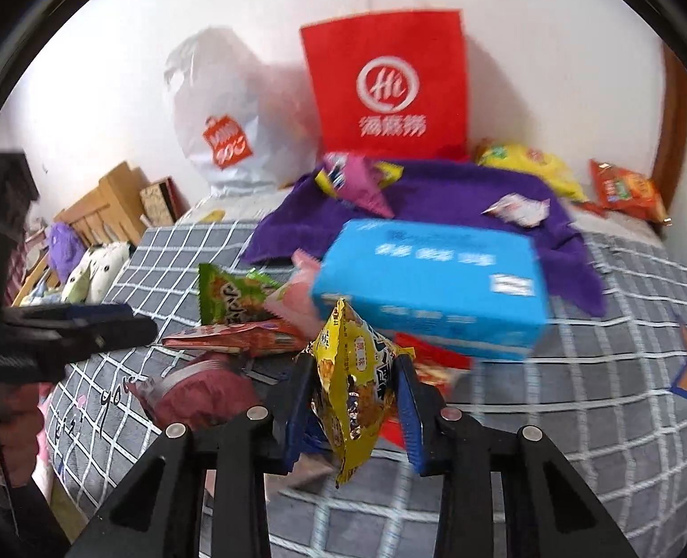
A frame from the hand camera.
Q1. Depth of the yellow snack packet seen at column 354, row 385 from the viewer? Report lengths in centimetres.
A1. 9.6 cm.

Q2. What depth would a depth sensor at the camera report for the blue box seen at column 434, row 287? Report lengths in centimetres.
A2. 16.0 cm.

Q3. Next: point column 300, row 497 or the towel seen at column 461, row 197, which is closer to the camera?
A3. Point column 300, row 497.

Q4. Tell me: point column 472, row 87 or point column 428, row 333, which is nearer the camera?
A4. Point column 428, row 333.

